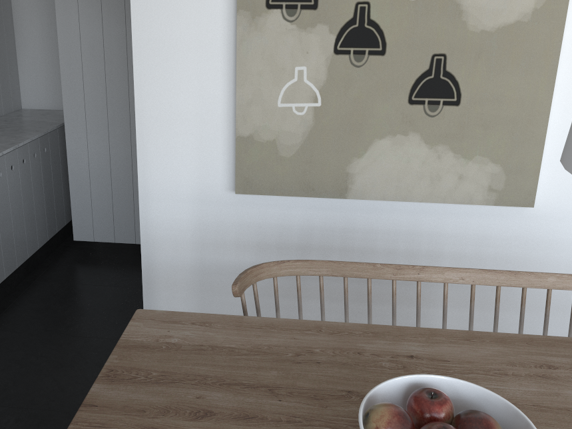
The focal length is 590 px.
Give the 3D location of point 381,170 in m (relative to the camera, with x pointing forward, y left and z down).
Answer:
(2.58, -0.41, -0.19)

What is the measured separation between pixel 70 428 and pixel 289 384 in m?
0.51

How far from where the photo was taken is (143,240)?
2811 millimetres

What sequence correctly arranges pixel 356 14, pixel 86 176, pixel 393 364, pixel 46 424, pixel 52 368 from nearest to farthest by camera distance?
pixel 393 364, pixel 356 14, pixel 46 424, pixel 52 368, pixel 86 176

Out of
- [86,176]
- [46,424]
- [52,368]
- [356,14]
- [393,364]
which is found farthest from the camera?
[86,176]

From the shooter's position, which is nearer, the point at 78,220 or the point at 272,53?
the point at 272,53

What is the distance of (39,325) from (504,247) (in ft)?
8.17

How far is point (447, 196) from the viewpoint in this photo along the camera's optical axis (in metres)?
2.61

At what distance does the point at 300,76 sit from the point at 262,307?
3.74 feet

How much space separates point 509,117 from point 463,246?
24.3 inches

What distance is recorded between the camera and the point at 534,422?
4.47 feet

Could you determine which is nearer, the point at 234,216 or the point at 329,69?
the point at 329,69

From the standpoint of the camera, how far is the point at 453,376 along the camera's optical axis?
1.50m

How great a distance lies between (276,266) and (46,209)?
268 cm

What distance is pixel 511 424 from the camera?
1146 mm

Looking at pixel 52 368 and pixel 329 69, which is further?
pixel 52 368

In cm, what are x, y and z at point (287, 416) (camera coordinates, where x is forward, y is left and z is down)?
(134, 0, 45)

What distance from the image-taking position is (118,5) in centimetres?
359

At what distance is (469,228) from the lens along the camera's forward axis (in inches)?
107

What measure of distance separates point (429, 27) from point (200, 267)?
1.49m

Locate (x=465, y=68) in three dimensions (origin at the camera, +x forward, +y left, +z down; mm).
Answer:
(2416, -728, -593)

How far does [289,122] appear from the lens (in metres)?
2.52

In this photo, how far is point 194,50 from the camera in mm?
2492
